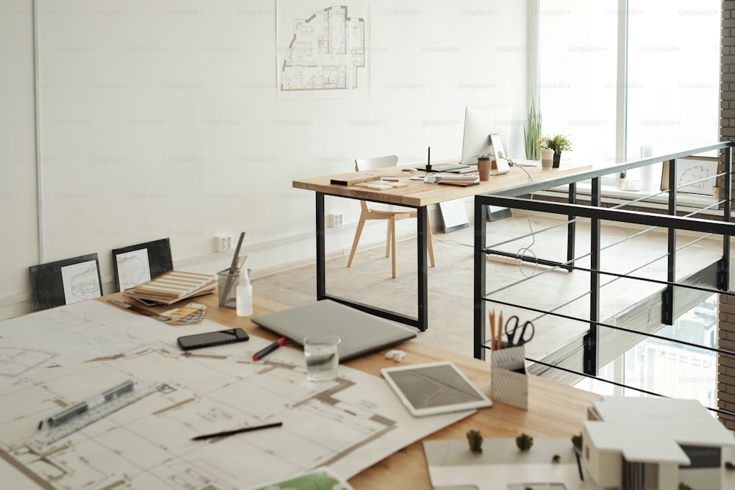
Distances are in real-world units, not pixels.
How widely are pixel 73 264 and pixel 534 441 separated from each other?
12.0ft

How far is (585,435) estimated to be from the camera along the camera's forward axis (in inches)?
45.3

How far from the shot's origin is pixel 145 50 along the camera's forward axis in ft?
15.0

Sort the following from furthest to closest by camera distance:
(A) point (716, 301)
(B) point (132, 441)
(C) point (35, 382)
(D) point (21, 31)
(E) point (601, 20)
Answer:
1. (E) point (601, 20)
2. (A) point (716, 301)
3. (D) point (21, 31)
4. (C) point (35, 382)
5. (B) point (132, 441)

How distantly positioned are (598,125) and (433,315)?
149 inches

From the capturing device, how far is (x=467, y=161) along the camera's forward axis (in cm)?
510

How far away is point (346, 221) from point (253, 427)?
4.80 metres

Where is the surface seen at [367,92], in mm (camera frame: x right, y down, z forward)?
(-3, -1272, 6062)

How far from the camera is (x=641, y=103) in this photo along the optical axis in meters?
7.07

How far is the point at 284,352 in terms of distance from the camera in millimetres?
1710

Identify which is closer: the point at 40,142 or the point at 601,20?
the point at 40,142

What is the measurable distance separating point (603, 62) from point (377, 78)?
2.57m

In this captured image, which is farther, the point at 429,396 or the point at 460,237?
the point at 460,237

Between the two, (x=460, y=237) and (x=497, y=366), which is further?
(x=460, y=237)

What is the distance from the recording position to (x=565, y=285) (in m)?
5.23

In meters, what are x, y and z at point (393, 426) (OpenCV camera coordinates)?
(0.05, 0.34, 1.34)

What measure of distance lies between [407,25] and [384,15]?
313mm

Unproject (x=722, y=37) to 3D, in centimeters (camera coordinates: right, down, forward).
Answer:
(270, -158, 552)

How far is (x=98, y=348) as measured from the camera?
1.77m

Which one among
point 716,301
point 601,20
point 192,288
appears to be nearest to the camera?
point 192,288

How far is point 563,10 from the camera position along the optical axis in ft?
24.6

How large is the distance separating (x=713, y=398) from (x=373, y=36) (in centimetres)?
397

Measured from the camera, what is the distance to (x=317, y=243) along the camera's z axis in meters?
4.73
